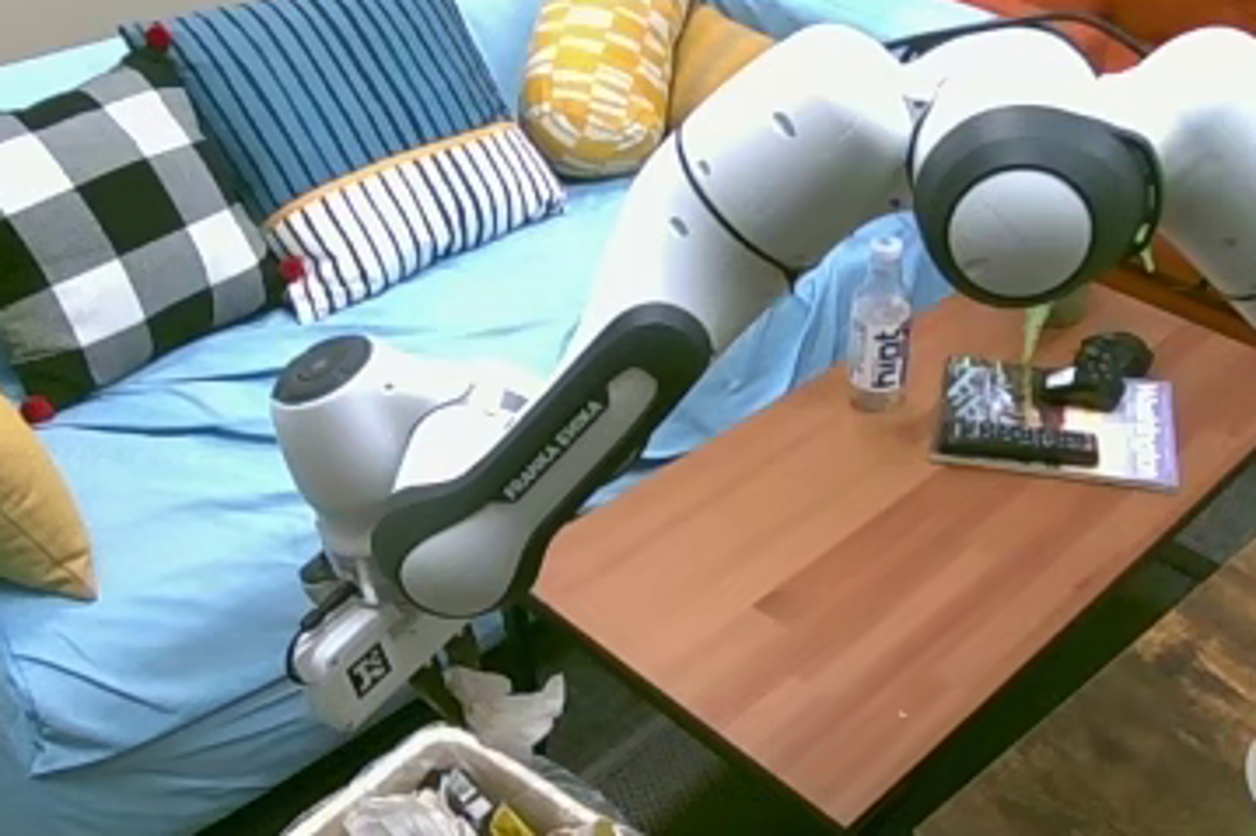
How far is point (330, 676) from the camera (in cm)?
93.6
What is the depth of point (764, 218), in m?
0.762
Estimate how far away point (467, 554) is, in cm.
81.2
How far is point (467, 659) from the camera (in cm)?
105.5
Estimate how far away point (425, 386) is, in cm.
88.1
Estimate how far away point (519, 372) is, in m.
0.913
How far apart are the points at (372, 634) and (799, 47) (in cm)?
49.6
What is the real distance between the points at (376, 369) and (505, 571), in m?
0.158
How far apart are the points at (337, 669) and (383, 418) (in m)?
0.186
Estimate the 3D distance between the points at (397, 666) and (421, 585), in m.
0.185
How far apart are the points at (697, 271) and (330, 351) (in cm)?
27.0
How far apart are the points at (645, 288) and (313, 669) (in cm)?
37.7
